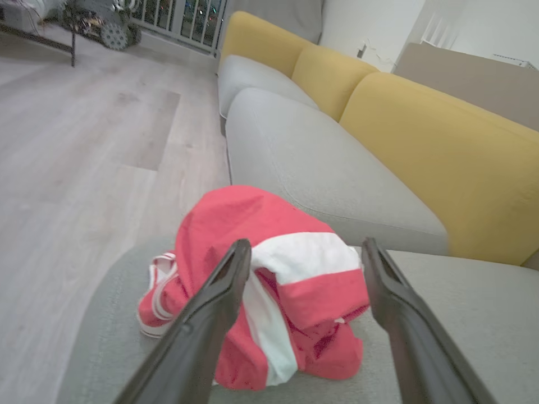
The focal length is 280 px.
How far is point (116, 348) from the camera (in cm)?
25.0
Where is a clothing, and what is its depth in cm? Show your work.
Position in the image: (282, 224)
Endpoints: (176, 238), (360, 364)
Size in pixels = sqrt((360 - 176)^2 + (364 - 238)^2) = 223 px
Physical size: about 20.3 cm
Depth = focal length * physical size / size in pixels = 280 * 20.3 / 223 = 25.5 cm
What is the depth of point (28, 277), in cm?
60.3
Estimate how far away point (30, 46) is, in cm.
174.5
